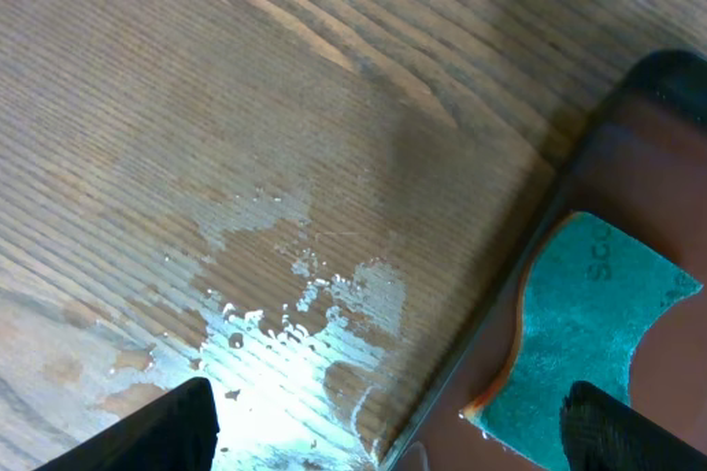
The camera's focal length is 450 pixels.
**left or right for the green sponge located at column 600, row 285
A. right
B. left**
A

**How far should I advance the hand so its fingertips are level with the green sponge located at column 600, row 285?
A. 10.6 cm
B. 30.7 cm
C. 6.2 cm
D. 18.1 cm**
A

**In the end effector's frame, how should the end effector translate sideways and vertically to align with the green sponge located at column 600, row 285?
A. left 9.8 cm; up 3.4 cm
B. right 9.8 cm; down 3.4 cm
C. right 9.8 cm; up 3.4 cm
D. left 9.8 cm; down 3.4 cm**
B

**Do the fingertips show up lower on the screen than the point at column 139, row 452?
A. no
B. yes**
A

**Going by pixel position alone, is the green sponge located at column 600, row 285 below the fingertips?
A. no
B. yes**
A

